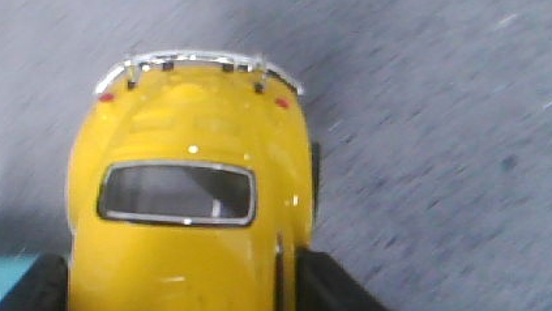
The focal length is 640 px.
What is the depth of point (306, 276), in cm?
10.1
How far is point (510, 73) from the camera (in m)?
0.262
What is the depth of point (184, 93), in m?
0.109
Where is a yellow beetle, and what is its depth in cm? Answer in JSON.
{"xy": [191, 196], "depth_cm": 9.8}
